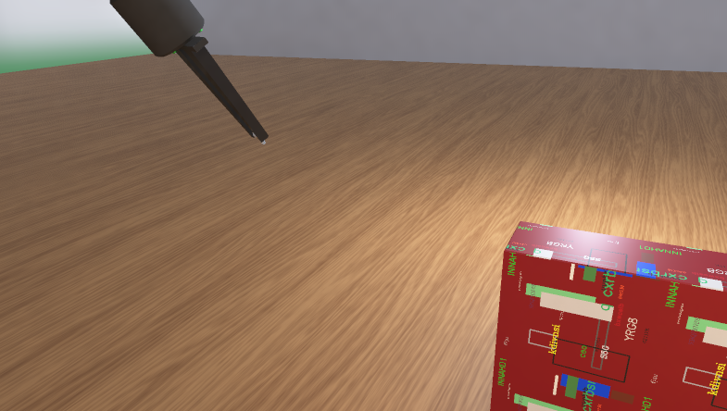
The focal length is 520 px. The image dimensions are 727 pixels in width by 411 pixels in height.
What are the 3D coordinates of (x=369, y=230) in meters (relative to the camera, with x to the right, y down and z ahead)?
(0.012, 0.053, 1.133)

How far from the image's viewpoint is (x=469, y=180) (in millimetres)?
1418

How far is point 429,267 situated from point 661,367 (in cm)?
62.7

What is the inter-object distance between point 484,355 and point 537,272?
401 millimetres

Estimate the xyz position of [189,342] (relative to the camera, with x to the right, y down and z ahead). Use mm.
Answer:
(-260, 206, 776)

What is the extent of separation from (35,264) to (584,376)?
1.037m

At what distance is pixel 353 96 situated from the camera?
263.5 cm

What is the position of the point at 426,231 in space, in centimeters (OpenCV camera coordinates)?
(13.6, 5.7, 111.6)

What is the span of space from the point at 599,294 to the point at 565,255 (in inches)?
1.35

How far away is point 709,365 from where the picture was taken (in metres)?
0.334

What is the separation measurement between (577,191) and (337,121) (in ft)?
3.534

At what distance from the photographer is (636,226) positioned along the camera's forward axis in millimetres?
1113

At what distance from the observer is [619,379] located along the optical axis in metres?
0.366

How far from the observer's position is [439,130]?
1933mm

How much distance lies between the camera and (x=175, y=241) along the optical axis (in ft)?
3.633

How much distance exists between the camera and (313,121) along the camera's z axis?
213.1 cm

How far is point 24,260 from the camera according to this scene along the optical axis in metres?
1.042
